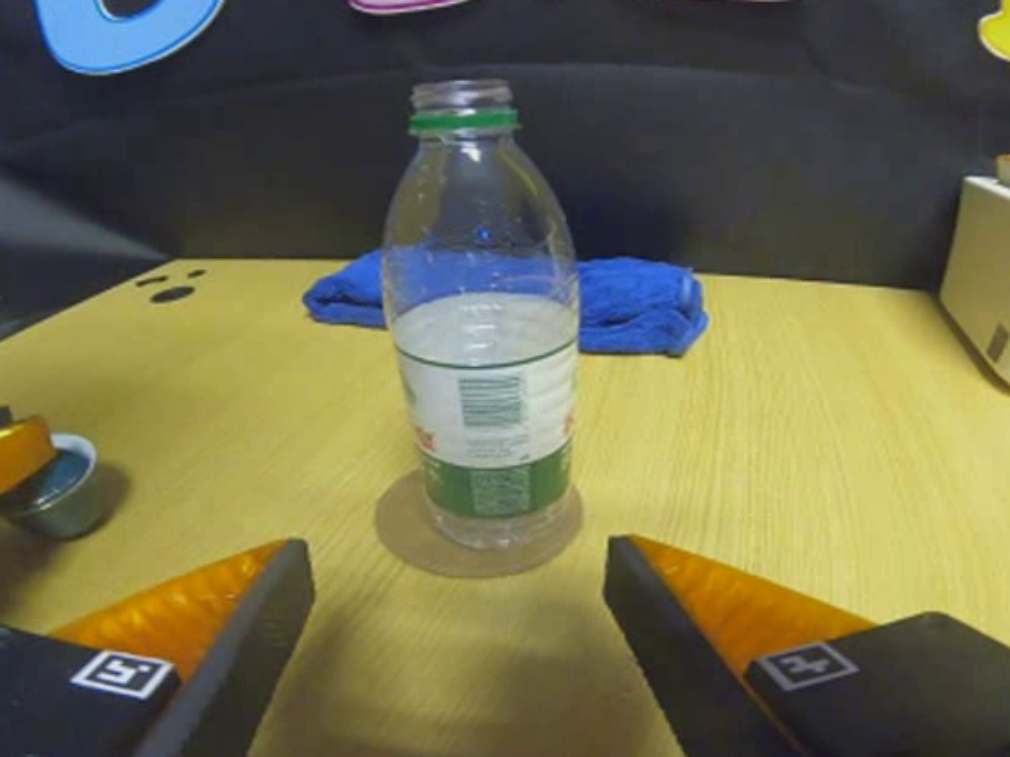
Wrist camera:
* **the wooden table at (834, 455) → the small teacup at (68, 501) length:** 43.3 centimetres
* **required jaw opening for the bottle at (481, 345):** 6.7 centimetres
